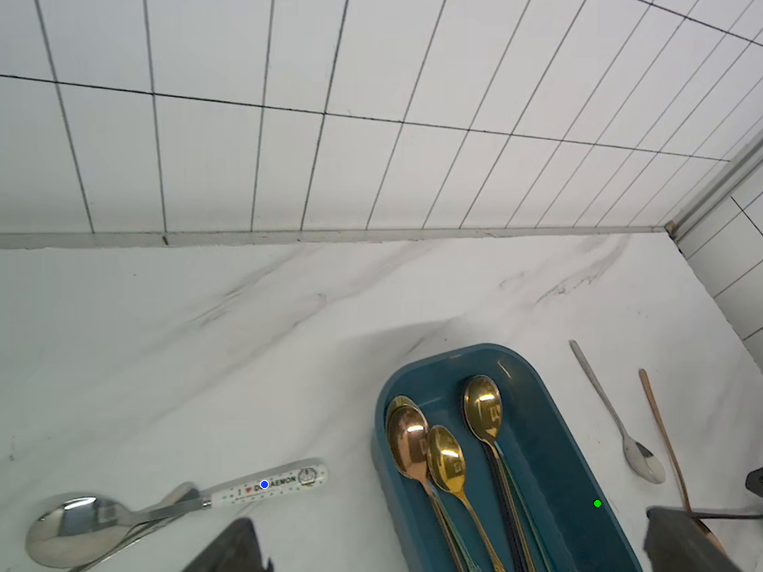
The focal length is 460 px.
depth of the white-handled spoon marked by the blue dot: 34 centimeters
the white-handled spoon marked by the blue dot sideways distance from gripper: left 14 centimeters
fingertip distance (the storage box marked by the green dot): 33 centimeters
